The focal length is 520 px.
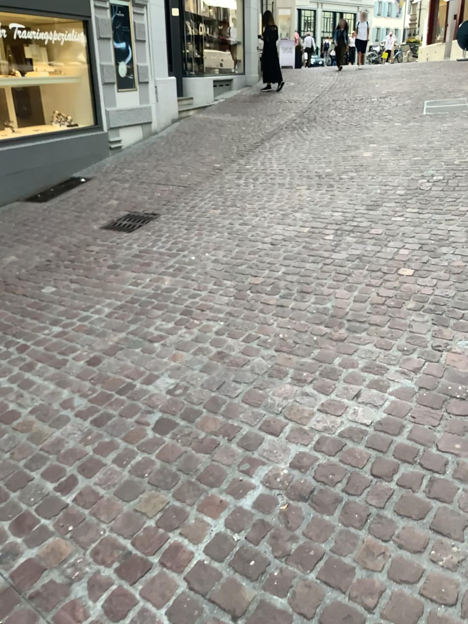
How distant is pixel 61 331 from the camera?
10.1ft

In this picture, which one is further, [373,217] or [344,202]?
[344,202]

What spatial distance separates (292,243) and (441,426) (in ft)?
7.22

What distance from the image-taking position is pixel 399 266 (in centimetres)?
341

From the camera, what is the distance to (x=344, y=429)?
2.06 meters

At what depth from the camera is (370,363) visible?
245cm

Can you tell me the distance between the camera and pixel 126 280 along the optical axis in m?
3.69

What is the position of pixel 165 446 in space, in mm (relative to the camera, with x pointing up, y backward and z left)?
(-559, -2078, 267)

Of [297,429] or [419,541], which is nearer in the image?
[419,541]

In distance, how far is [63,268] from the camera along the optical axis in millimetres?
4086

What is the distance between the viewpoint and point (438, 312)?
2838 mm

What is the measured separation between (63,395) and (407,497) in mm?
1598

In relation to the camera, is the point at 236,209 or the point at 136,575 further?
the point at 236,209

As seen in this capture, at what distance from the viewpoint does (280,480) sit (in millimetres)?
1859

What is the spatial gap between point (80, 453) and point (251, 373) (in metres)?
0.84

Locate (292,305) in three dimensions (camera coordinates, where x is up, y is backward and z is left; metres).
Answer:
(0.00, -3.08, -0.35)

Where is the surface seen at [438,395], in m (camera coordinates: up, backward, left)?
(-0.38, -2.19, -0.86)

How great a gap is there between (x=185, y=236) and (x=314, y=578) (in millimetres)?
3277

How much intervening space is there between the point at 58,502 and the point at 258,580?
80 cm

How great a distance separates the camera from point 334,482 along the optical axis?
5.95 feet

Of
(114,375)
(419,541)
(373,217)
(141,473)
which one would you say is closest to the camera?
(419,541)

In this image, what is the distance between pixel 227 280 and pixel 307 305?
67cm

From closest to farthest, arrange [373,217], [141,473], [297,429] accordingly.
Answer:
[141,473] → [297,429] → [373,217]
